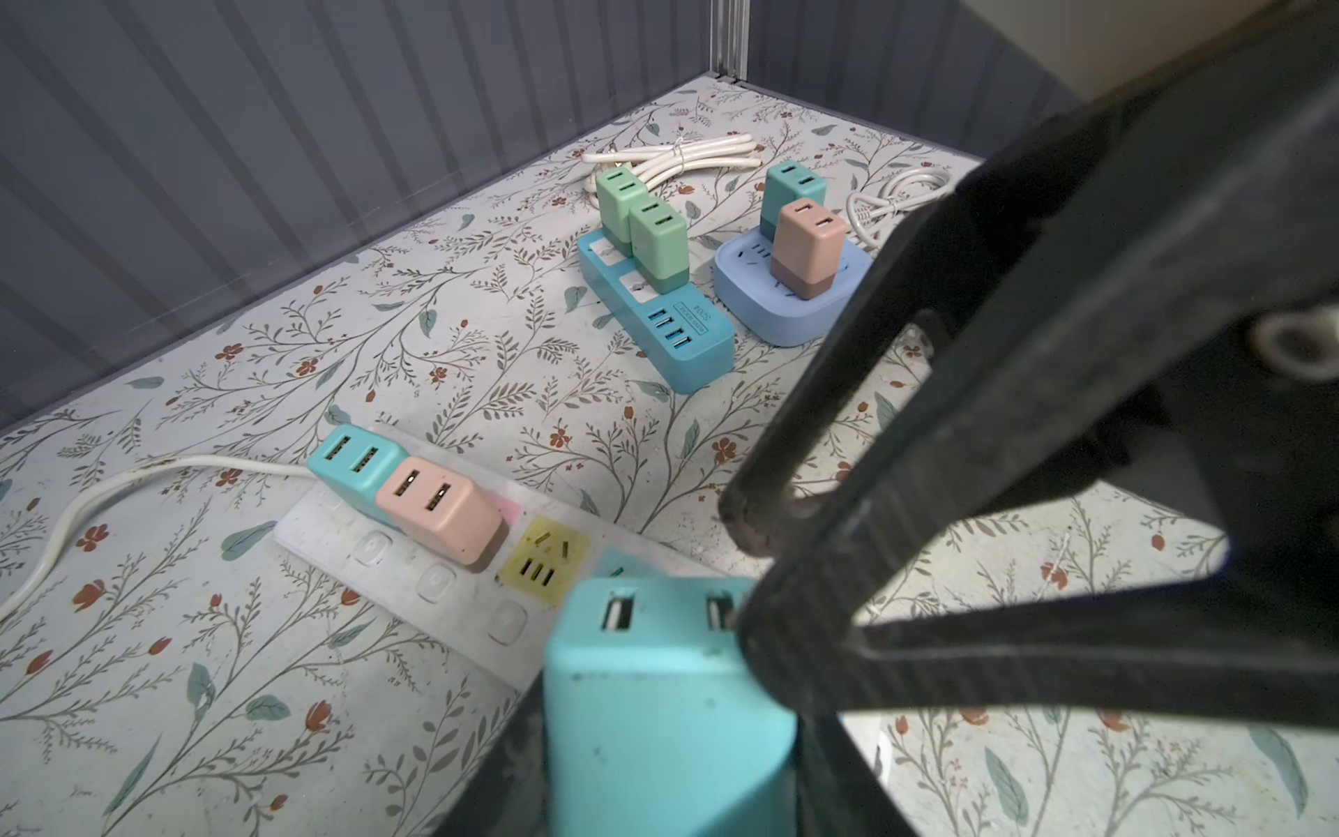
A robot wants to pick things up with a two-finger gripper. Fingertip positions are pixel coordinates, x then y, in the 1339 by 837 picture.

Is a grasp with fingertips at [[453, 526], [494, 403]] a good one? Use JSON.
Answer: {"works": false, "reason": "finger_hits_object"}

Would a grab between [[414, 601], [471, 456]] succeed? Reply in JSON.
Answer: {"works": true}

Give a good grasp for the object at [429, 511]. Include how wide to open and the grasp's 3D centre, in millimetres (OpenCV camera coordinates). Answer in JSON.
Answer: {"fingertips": [[383, 554], [453, 464]], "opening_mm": 49, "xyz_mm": [-122, 40, 229]}

